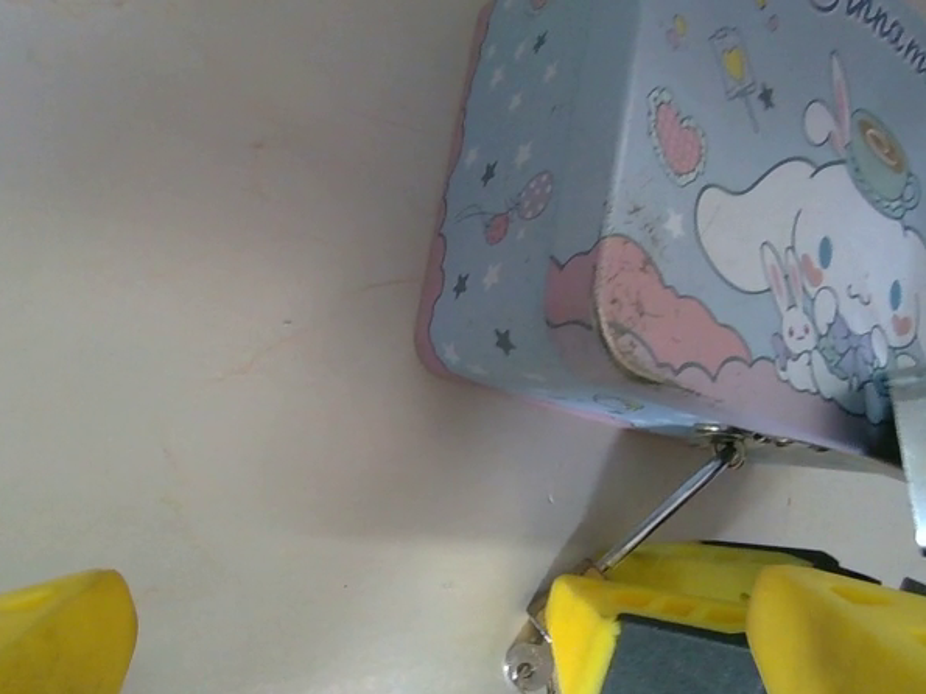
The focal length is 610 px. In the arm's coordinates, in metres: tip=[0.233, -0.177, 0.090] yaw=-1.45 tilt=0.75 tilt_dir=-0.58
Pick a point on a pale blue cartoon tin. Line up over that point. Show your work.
Pale blue cartoon tin: pixel (677, 201)
Where the gripper would land: (292, 527)
Gap right in the image ≈ 0.053 m
Gap up in the image ≈ 0.070 m
Image right, in the arm's axes = (cos(yaw), sin(yaw)) = (cos(-1.45), sin(-1.45)) = (0.121, -0.993)
Image up, in the arm's axes = (-sin(yaw), cos(yaw)) = (0.993, 0.121)
Move = gap right * image right + gap up * image up = 0.053 * (0.121, -0.993) + 0.070 * (0.993, 0.121) = (0.076, -0.044) m
Target = tip + move = (0.233, -0.177) + (0.076, -0.044) = (0.309, -0.221) m
Length of the move = sqrt(0.076^2 + (-0.044)^2) = 0.088 m
Lined up before the move (within 0.02 m)? 0.088 >= 0.02, so no
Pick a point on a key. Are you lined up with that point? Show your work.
Key: pixel (529, 672)
Where the gripper would land: (292, 527)
Gap right in the image ≈ 0.077 m
Gap up in the image ≈ -0.053 m
Image right, in the arm's axes = (cos(yaw), sin(yaw)) = (cos(-1.45), sin(-1.45)) = (0.121, -0.993)
Image up, in the arm's axes = (-sin(yaw), cos(yaw)) = (0.993, 0.121)
Move = gap right * image right + gap up * image up = 0.077 * (0.121, -0.993) + (-0.053) * (0.993, 0.121) = (-0.043, -0.083) m
Target = tip + move = (0.233, -0.177) + (-0.043, -0.083) = (0.190, -0.260) m
Length of the move = sqrt((-0.043)^2 + (-0.083)^2) = 0.093 m
Lined up (within 0.02 m)? 0.093 >= 0.02, so no
